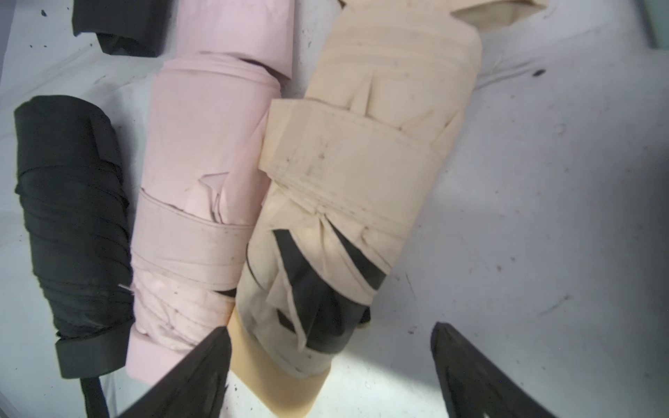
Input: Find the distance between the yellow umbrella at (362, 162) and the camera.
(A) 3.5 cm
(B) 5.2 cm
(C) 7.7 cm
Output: C
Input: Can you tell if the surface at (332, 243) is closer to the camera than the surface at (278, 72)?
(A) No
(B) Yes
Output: B
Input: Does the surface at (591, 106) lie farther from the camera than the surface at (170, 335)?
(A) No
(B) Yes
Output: A
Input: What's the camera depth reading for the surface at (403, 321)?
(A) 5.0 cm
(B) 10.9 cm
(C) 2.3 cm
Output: B
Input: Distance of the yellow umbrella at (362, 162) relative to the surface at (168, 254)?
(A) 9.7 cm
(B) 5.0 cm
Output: A
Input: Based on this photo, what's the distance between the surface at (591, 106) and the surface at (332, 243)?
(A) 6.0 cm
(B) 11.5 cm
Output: B
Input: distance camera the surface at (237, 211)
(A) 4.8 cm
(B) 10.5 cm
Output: B
